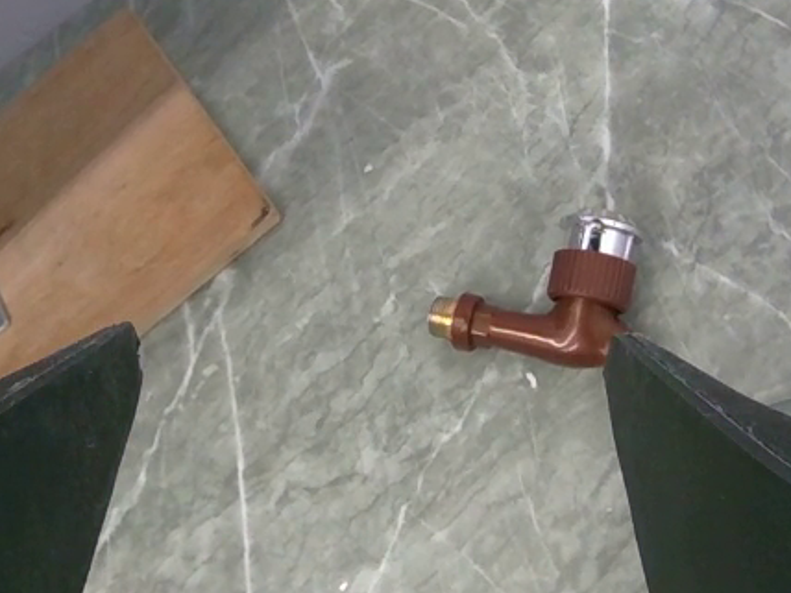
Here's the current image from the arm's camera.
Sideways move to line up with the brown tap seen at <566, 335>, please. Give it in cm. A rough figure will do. 8 centimetres to the right, more or less.
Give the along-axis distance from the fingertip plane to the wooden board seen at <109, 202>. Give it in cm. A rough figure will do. 26 centimetres in the pointing direction.
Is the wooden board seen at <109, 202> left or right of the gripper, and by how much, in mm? My estimate is 173 millimetres to the left.
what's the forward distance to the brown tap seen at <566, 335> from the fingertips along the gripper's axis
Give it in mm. The brown tap seen at <566, 335> is 120 millimetres ahead.
